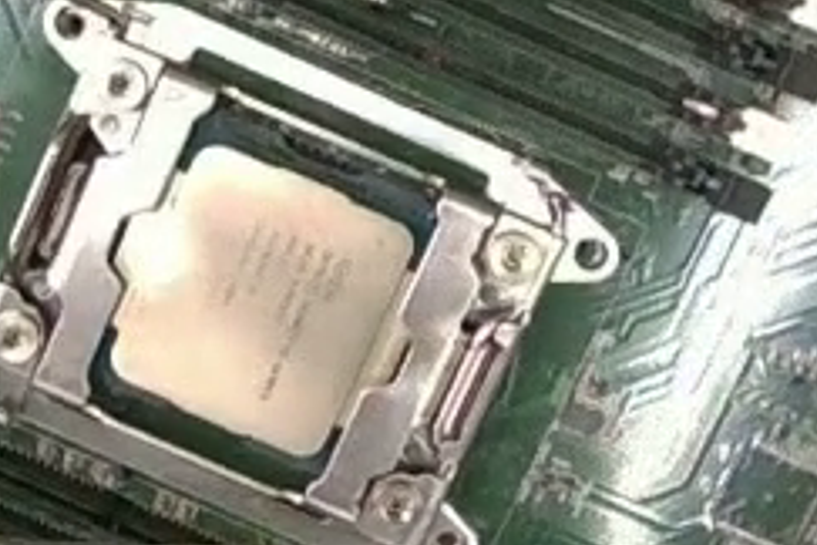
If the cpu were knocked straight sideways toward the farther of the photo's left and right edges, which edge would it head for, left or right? right
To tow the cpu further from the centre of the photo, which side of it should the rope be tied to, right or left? left
